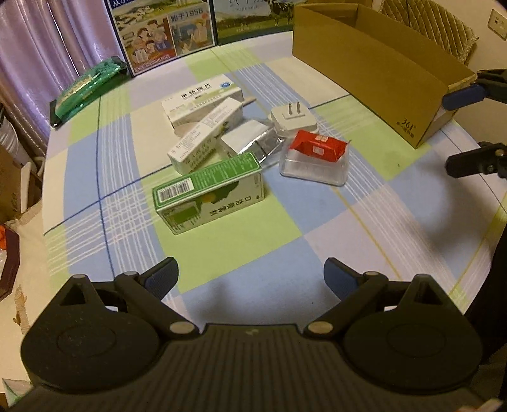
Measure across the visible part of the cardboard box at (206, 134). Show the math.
Real span ~ 3.8 cm
Endpoints: (196, 124), (216, 144)
Apparent span = sqrt((216 - 196)**2 + (144 - 124)**2) = 28 px
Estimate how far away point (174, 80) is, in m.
0.420
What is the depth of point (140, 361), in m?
0.044
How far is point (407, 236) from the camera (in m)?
0.246
